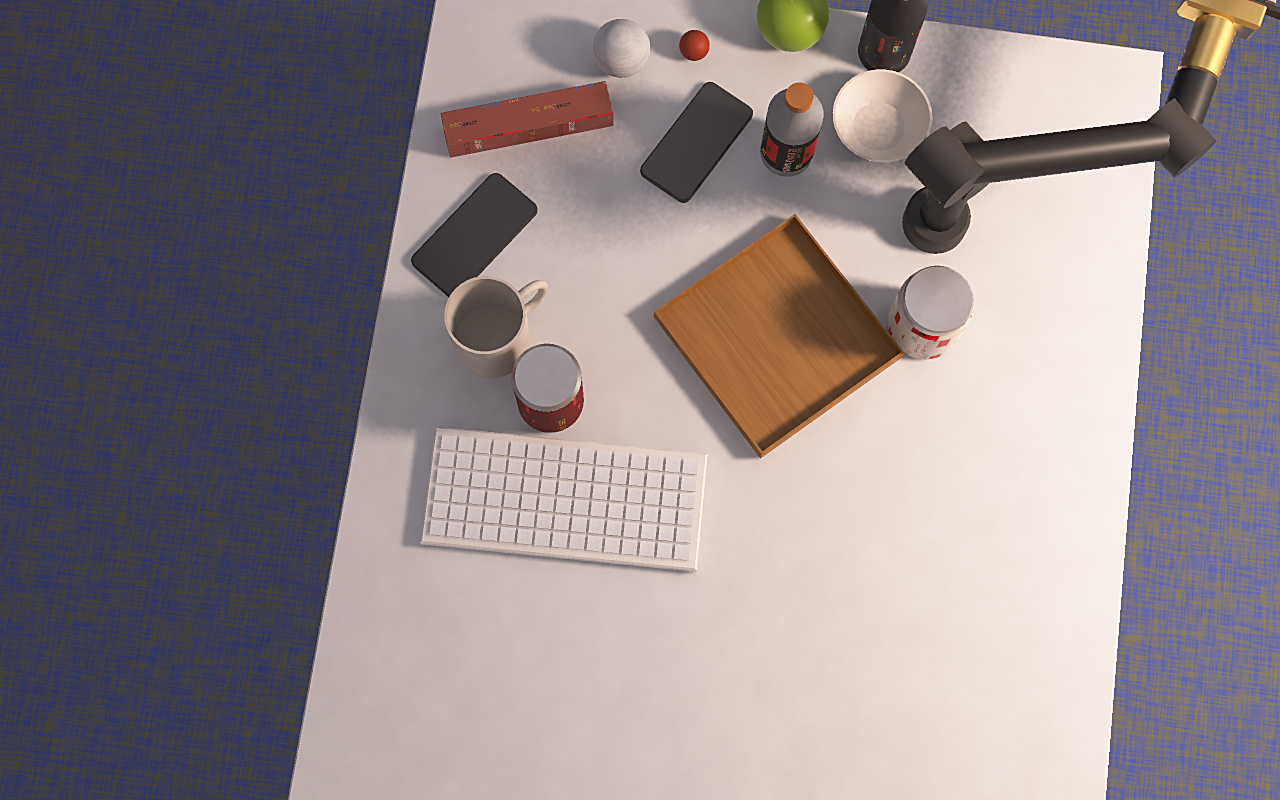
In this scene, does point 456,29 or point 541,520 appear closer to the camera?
point 541,520

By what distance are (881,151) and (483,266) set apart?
0.476 meters

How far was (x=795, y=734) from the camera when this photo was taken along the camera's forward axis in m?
1.909

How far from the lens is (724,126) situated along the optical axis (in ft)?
6.777

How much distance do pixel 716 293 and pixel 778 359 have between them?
10.3 cm

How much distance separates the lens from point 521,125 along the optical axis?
6.670 feet

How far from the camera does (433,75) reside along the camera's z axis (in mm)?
2087

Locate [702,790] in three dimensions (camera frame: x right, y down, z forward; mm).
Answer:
(66, 413, 1895)

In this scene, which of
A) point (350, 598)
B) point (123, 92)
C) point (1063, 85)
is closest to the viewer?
point (350, 598)

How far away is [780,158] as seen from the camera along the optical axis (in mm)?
2011

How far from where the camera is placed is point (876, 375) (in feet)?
6.568

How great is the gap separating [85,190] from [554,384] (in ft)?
3.851

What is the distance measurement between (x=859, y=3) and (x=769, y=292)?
0.957 meters

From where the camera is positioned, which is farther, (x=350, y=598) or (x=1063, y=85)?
(x=1063, y=85)

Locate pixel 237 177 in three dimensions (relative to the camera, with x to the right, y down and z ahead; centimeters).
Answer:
(-61.5, -34.0, 273.9)

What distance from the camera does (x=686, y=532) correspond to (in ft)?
6.376

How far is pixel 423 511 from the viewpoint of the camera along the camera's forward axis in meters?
1.964
